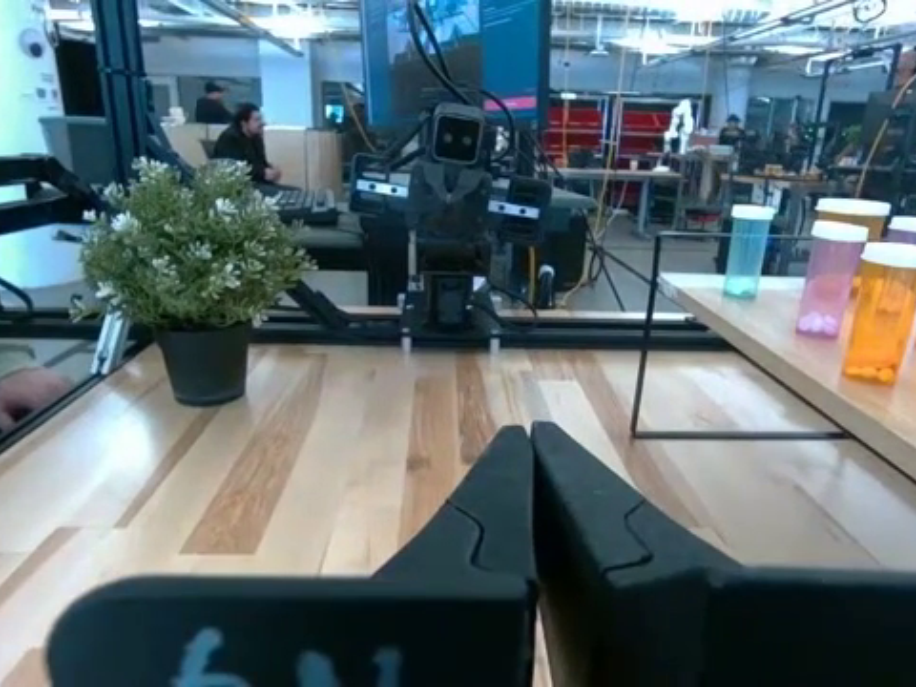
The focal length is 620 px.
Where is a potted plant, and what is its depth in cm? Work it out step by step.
Position in the image: (195, 258)
Endpoints: (135, 321), (273, 212)
Size in the image = √((273 - 135)² + (321 - 212)²) = 176 px
Real size ≈ 15.0 cm
Depth = focal length × real size / size in the image = 620 × 15.0 / 176 = 52.8 cm
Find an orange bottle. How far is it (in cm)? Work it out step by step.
Position in the image: (895, 266)
Endpoints: (871, 380), (901, 244)
Size in the image = √((901 - 871)² + (380 - 244)²) = 139 px
Real size ≈ 6.1 cm
Depth = focal length × real size / size in the image = 620 × 6.1 / 139 = 27.2 cm
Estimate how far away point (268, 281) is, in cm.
53.5
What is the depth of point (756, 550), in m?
0.398
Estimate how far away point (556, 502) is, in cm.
7.6
